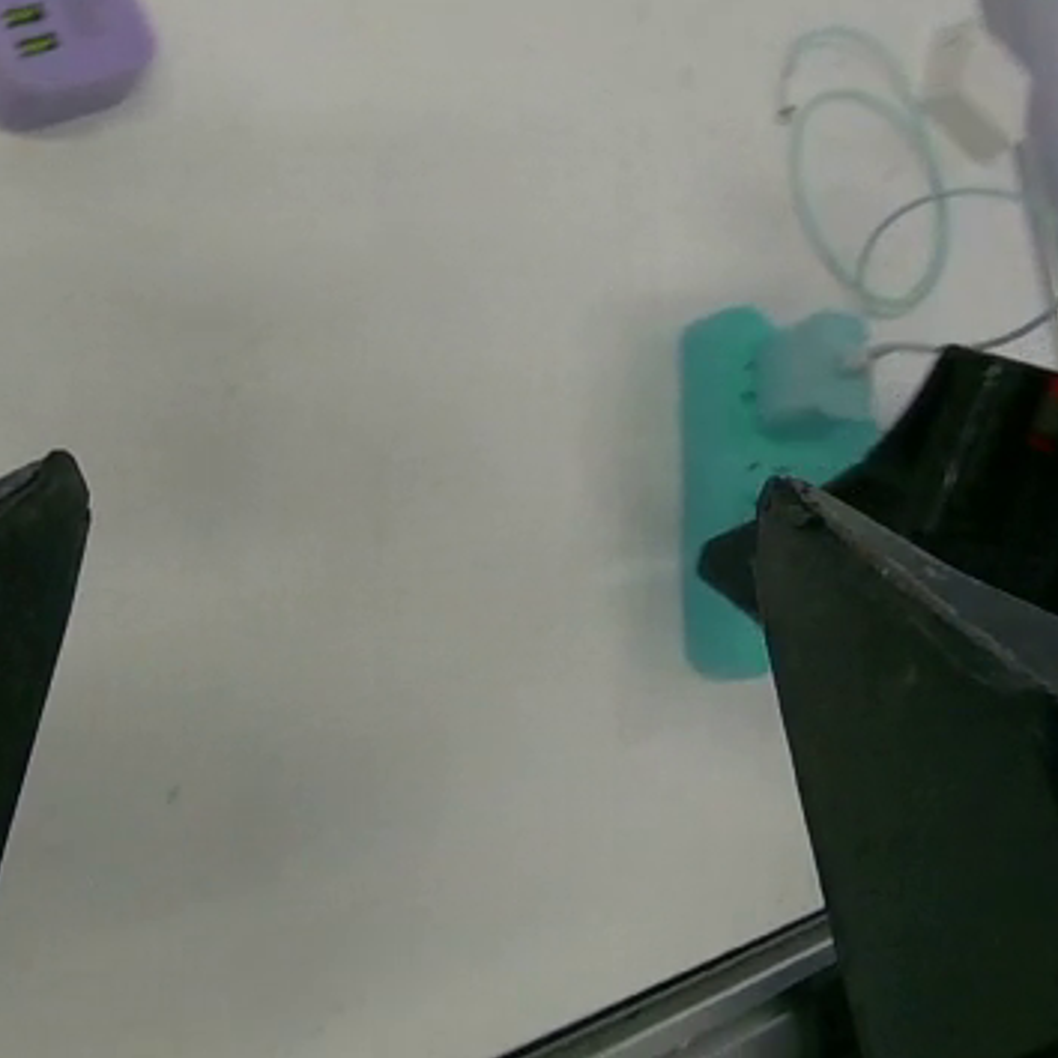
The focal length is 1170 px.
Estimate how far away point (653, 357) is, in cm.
49.8
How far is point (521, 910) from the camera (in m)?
0.410
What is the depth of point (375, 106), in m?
0.445
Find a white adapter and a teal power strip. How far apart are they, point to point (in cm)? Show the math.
White adapter: at (978, 88), depth ~ 63.9 cm
Teal power strip: at (772, 401), depth ~ 46.6 cm
Difference across the image ~ 23.0 cm
Depth difference = 63.9 - 46.6 = 17.3 cm
Distance = sqrt(difference across the image**2 + depth difference**2) = sqrt(23.0**2 + 17.3**2) = 28.8 cm
